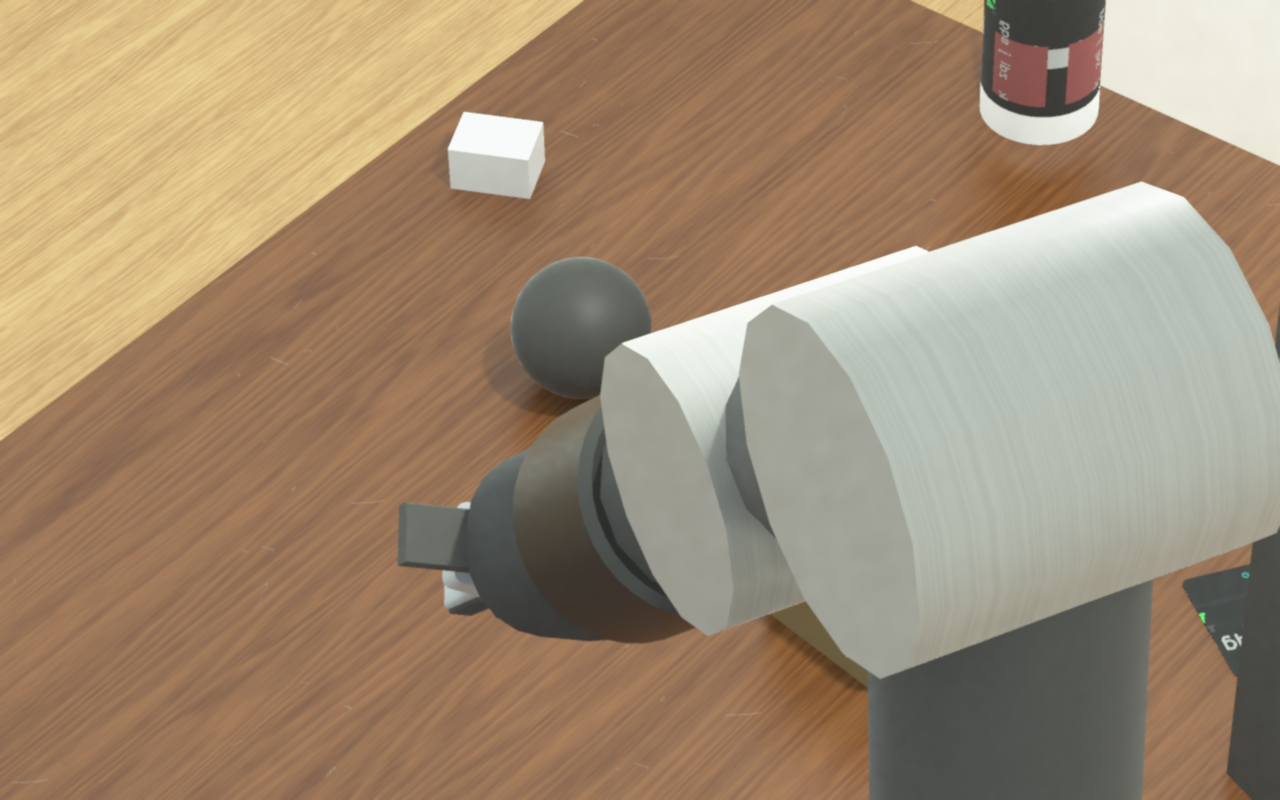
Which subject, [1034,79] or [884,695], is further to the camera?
[1034,79]

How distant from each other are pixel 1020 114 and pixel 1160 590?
0.277 m

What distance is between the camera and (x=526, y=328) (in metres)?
1.595

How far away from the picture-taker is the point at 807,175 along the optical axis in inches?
67.97

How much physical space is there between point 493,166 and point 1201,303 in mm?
906

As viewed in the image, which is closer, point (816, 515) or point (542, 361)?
point (816, 515)

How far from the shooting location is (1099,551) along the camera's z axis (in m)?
0.825

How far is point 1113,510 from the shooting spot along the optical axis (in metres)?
0.821

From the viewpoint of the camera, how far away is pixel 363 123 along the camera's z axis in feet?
10.040

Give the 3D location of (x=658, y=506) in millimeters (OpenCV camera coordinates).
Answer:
(5, 29, 1085)

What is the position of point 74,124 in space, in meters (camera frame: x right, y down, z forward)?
(-0.431, -0.210, 3.067)

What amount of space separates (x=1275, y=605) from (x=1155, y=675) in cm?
12.2

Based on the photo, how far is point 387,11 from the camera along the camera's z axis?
3164 millimetres

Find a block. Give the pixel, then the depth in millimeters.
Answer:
[496, 155], 1707 millimeters

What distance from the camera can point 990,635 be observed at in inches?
32.77

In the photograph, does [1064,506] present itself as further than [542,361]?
No

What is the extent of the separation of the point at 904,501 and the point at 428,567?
1.418 feet

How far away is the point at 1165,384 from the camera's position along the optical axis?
0.820 m
